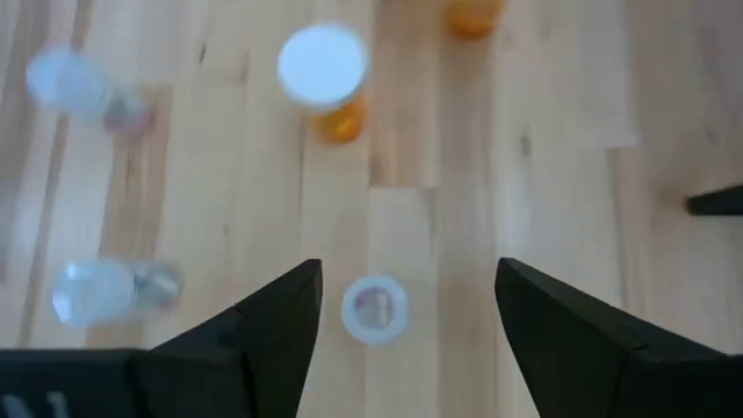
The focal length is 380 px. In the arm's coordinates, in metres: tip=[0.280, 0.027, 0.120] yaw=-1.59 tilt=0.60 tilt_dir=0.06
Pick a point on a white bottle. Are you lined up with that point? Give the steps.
White bottle: at (375, 297)
Where the gripper would land, going straight down: (405, 292)
Gap right in the picture ≈ -0.019 m
Gap up in the picture ≈ -0.003 m
Picture right, in the arm's axes = (cos(yaw), sin(yaw)) = (cos(-1.59), sin(-1.59)) = (-0.019, -1.000)
Picture up, in the arm's axes = (-sin(yaw), cos(yaw)) = (1.000, -0.019)
Move = gap right · picture right + gap up · picture up = -0.019 · (-0.019, -1.000) + (-0.003) · (1.000, -0.019) = (-0.003, 0.019) m
New position = tip + move = (0.280, 0.027) + (-0.003, 0.019) = (0.277, 0.046) m
Distance to move = √((-0.003)² + 0.019²) = 0.019 m
Lined up (within 0.02 m)? 0.019 < 0.02, so yes
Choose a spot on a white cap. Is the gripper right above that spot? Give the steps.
White cap: at (323, 52)
Where the gripper would land, going straight down: (405, 292)
Gap right in the picture ≈ -0.042 m
Gap up in the picture ≈ 0.117 m
Picture right, in the arm's axes = (cos(yaw), sin(yaw)) = (cos(-1.59), sin(-1.59)) = (-0.019, -1.000)
Picture up, in the arm's axes = (-sin(yaw), cos(yaw)) = (1.000, -0.019)
Move = gap right · picture right + gap up · picture up = -0.042 · (-0.019, -1.000) + 0.117 · (1.000, -0.019) = (0.118, 0.040) m
New position = tip + move = (0.280, 0.027) + (0.118, 0.040) = (0.398, 0.067) m
Distance to move = √(0.118² + 0.040²) = 0.125 m
Lined up (within 0.02 m)? 0.125 ≥ 0.02, so no
